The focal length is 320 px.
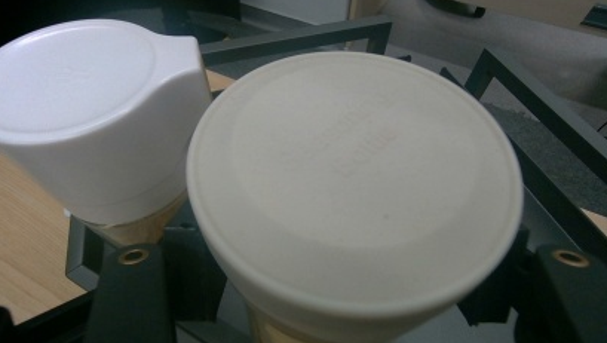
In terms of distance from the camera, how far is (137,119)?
3.49 inches

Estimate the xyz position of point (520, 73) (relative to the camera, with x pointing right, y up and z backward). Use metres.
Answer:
(0.143, 0.065, -0.213)

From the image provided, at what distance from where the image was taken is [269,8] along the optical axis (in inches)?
64.11

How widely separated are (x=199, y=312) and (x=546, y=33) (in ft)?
7.247

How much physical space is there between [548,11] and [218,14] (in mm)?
1362

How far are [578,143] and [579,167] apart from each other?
50.50 inches

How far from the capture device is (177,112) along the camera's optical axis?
0.325 ft

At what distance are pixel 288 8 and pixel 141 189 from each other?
1.678m

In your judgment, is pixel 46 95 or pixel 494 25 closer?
pixel 46 95

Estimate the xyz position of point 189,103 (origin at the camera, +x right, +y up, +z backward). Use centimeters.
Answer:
(-3.6, 2.1, -10.1)

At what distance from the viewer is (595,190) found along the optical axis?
1.103m

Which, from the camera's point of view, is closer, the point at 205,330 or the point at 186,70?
the point at 186,70

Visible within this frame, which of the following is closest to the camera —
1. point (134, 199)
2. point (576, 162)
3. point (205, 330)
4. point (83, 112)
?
point (83, 112)

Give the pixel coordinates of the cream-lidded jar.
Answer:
(356, 193)

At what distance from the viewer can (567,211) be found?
19.7 centimetres

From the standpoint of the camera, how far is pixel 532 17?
1.153 meters

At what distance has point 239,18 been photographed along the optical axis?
65.09 inches

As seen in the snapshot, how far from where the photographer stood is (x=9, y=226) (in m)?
0.323
